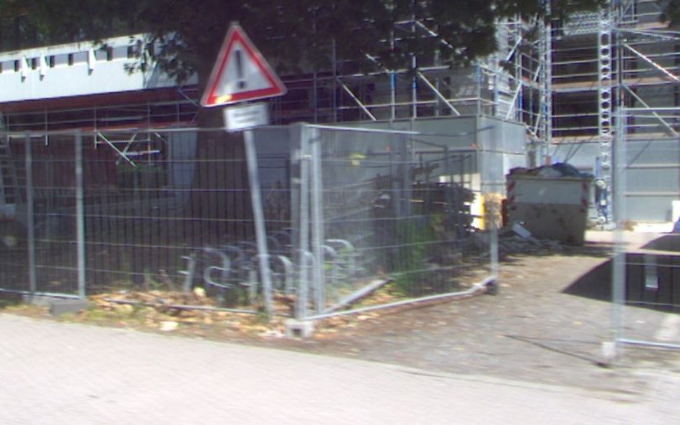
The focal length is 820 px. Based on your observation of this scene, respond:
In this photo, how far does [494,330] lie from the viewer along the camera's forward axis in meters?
8.44

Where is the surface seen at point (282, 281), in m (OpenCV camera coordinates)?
(-0.68, 0.76, 9.42)

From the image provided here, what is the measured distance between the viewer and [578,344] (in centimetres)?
777

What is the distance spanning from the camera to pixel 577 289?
36.8 ft

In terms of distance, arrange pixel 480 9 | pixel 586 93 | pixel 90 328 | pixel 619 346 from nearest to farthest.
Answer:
pixel 619 346 < pixel 90 328 < pixel 480 9 < pixel 586 93

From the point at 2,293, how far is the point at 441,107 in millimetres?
20174

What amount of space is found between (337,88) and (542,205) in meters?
12.7

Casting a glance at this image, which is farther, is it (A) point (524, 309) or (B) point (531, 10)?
(B) point (531, 10)

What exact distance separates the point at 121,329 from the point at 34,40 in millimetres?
34382

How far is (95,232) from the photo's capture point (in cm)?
1916

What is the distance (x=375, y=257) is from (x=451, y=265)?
2765 millimetres

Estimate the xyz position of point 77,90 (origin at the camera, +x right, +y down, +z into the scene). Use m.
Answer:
(-11.76, -5.27, 35.87)

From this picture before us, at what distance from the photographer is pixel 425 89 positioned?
30.6m

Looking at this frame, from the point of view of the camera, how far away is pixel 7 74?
37790 mm

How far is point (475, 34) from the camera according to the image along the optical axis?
62.0 feet

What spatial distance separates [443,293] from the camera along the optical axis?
10.4 meters

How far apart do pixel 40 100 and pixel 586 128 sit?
26179 mm

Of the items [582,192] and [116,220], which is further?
[116,220]

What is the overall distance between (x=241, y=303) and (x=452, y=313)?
2316mm

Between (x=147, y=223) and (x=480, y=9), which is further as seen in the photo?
(x=147, y=223)

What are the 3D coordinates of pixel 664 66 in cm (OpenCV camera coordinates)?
(1246, -543, 3301)

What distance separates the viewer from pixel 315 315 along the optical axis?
27.1 ft

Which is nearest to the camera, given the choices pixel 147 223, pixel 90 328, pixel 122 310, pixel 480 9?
pixel 90 328
